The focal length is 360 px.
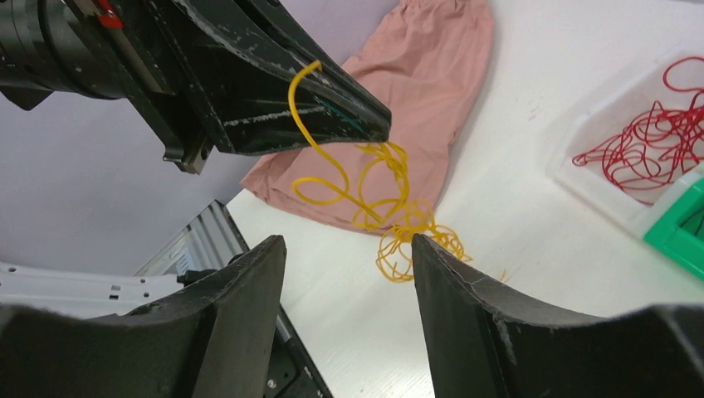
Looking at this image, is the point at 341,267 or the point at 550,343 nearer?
the point at 550,343

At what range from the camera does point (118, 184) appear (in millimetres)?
620

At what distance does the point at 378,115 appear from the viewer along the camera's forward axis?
0.569ft

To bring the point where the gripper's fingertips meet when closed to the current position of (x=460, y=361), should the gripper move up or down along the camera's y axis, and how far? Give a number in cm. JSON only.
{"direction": "down", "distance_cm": 2.1}

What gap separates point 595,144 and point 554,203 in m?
0.082

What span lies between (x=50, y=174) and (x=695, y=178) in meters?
0.809

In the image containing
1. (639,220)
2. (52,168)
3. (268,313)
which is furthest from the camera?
(52,168)

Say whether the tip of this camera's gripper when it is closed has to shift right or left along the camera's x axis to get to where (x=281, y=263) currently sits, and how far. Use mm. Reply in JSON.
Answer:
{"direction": "left", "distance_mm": 26}

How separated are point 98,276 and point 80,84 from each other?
28.8 centimetres

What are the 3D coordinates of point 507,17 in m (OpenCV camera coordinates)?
(0.276, -0.320, 0.624)

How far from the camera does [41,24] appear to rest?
5.55 inches

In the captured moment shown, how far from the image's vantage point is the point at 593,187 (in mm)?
381

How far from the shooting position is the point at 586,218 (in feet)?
1.327

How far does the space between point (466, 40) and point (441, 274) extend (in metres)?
0.613

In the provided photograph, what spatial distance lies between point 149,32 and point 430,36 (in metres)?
0.609

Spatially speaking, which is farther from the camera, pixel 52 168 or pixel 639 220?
pixel 52 168

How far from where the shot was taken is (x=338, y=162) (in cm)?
60.6

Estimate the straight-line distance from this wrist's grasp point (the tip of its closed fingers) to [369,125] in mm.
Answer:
59

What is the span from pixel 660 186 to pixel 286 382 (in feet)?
1.597

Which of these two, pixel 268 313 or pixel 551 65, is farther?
pixel 551 65

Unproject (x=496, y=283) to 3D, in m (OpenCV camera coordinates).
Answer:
(0.038, 0.022, 0.092)

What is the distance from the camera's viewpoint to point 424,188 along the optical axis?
0.509m

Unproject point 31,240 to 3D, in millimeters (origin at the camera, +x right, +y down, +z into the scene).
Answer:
(-532, 67, 593)

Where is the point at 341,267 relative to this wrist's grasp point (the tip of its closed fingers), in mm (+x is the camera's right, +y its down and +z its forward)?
(-11, 80, 368)

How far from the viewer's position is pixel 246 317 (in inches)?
3.75

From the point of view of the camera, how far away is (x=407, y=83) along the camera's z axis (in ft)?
2.004

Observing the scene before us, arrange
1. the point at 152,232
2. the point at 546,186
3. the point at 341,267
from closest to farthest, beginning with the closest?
1. the point at 546,186
2. the point at 341,267
3. the point at 152,232
